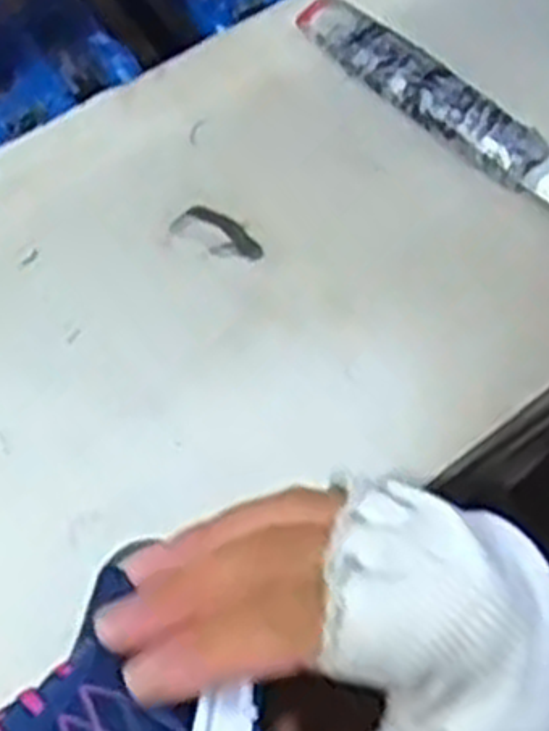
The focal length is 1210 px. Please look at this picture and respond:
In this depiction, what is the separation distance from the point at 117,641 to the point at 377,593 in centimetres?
7.5

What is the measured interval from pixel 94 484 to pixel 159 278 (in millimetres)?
90

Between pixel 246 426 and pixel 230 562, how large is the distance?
0.420 feet

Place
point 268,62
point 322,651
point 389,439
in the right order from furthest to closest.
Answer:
point 268,62, point 389,439, point 322,651

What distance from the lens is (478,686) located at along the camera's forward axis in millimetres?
319

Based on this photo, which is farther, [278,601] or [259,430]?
[259,430]

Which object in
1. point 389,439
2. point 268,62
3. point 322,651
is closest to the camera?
point 322,651

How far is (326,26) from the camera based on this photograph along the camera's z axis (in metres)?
0.536

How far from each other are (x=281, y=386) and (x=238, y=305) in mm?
39

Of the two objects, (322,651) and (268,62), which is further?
(268,62)

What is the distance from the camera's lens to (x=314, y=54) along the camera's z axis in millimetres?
536

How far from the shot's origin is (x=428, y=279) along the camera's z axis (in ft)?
1.627

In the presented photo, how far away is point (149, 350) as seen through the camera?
0.474m

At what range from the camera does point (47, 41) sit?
24.29 inches

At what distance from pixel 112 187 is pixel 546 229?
0.182m

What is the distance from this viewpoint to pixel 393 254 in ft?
1.639

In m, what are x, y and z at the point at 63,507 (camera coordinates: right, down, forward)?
(-0.077, 0.052, 0.444)

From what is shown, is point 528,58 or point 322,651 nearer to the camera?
point 322,651

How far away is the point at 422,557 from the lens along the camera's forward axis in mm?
332

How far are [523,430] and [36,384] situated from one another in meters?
0.194

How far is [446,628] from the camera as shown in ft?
1.030

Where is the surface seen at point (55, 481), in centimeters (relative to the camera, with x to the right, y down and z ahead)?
(-8.1, 4.3, 44.8)

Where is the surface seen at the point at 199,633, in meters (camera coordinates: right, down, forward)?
(-0.020, 0.072, 0.328)
